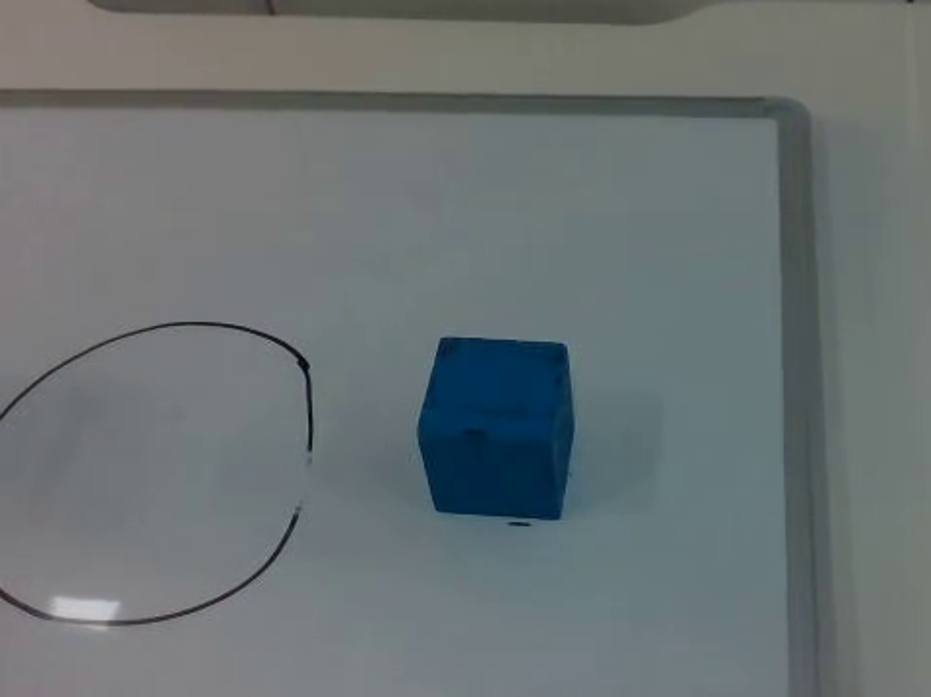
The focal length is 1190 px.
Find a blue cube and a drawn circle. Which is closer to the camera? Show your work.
Blue cube: pixel (497, 411), depth ≈ 42.9 cm
Drawn circle: pixel (158, 452), depth ≈ 49.2 cm
Compare the depths: 42.9 < 49.2
Closer to the camera: blue cube
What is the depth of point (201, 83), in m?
0.67
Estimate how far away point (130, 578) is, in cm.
45.3
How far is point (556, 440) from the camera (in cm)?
43.4
